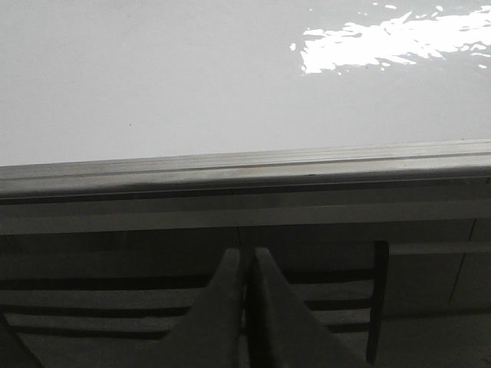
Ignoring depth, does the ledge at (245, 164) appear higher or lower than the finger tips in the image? higher
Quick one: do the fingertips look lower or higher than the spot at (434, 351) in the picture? higher
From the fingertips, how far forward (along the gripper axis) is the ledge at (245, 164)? 13.1 cm
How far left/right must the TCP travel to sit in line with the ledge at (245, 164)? right 0.2 cm
